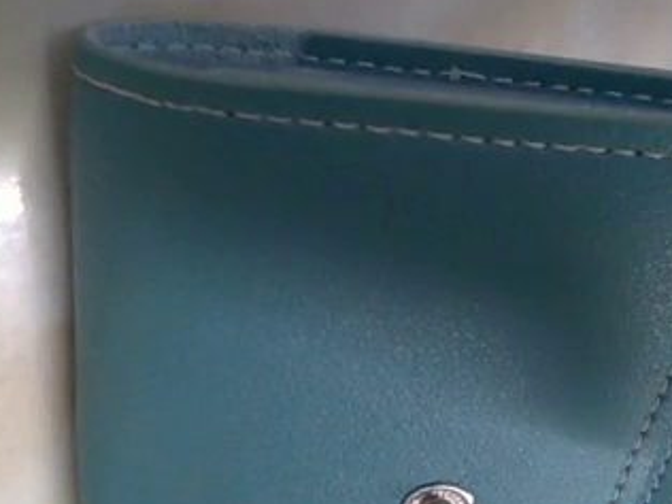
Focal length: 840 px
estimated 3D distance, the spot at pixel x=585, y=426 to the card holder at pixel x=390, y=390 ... 25 mm.
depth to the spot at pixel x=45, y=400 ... 104 mm.
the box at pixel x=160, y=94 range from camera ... Not in view.
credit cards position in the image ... Not in view.
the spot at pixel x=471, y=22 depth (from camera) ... 126 mm.
